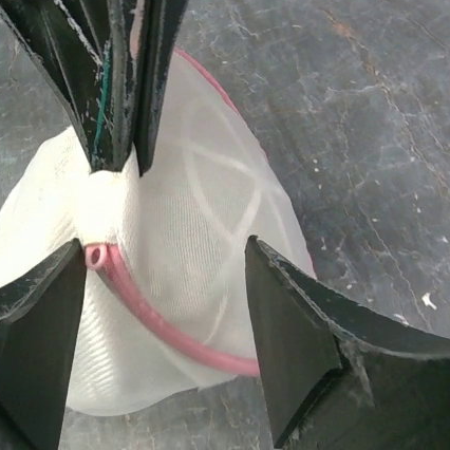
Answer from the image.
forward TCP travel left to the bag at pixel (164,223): 11 millimetres
